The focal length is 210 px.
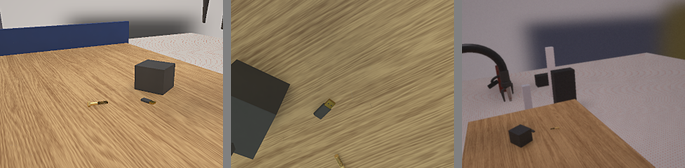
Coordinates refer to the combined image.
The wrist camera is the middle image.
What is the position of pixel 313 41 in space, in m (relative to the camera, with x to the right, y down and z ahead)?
(-0.037, -0.053, 0.267)

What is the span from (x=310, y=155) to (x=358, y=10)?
25.8 centimetres

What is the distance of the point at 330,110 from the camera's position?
12.35 inches

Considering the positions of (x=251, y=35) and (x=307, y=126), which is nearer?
(x=251, y=35)

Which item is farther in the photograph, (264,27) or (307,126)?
(307,126)

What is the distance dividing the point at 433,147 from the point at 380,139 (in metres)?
0.095

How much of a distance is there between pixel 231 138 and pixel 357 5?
220 mm

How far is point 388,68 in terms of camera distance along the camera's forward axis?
28.4 cm

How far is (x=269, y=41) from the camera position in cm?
26.8

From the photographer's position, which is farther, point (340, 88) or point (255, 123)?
point (340, 88)

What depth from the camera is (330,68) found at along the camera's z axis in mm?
286

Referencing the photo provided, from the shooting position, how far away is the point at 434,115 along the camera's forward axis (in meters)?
0.323

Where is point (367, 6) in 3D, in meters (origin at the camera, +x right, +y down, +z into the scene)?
(0.030, -0.090, 0.244)

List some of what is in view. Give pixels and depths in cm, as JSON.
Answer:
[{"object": "bolt", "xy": [341, 166], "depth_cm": 37.1}, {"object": "plug", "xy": [324, 108], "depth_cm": 31.1}, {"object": "box", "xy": [246, 106], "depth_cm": 23.2}]

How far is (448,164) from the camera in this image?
0.378 m

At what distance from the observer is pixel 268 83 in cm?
27.4

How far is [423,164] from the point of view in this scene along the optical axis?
0.379 meters

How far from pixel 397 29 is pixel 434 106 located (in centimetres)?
13.7
